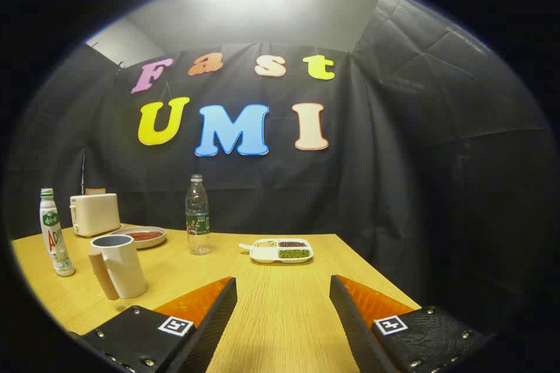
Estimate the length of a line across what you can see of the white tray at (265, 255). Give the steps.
True size ≈ 15.0 cm
Edge pixels: (249, 251), (313, 250)
Size in the image = √((313 − 249)² + (251 − 250)²) = 64 px
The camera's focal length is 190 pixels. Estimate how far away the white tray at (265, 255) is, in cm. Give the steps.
Distance = focal length × true size ÷ size in the image = 190 × 15.0 ÷ 64 = 44.5 cm
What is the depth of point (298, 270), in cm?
36.5
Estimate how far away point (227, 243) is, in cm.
55.9
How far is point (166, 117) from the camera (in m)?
0.765
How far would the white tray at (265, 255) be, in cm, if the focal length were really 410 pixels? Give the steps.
Distance = focal length × true size ÷ size in the image = 410 × 15.0 ÷ 64 = 96.1 cm
